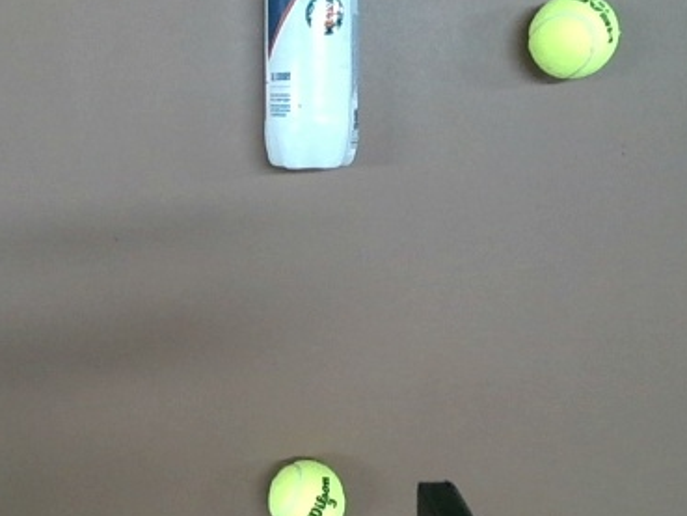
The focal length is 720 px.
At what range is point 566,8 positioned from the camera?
0.576 m

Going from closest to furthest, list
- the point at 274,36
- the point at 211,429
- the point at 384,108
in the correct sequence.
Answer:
the point at 274,36
the point at 384,108
the point at 211,429

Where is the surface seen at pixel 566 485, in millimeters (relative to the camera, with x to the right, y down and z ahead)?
(209, 215, 719)

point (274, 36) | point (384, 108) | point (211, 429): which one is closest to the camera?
point (274, 36)

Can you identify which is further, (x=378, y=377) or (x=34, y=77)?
(x=378, y=377)

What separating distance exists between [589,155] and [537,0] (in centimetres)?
14.0

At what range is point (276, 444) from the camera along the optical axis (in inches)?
26.56

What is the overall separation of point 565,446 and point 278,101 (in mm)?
422

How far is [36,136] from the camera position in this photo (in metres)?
0.586

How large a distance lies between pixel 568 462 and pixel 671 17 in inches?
16.06

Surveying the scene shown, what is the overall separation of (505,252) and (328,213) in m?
0.162

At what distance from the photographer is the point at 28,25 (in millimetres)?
565

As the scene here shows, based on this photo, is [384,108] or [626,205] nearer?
[384,108]

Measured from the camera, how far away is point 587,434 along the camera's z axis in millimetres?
710

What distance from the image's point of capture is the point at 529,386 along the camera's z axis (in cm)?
69.2

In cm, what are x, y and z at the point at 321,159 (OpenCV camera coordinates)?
(-1.8, -7.7, 56.1)

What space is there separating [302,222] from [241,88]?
0.127 meters

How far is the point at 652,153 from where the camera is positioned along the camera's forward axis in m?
0.657

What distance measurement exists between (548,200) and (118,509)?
0.487m

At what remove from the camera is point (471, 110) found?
630mm

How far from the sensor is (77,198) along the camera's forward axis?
60.2 centimetres

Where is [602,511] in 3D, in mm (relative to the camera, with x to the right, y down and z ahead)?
(244, 241, 729)
